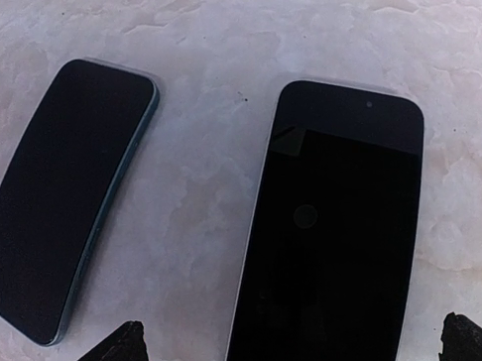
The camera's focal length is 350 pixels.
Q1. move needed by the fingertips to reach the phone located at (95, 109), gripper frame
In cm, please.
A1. left 10.1 / up 4.4 / forward 9.6

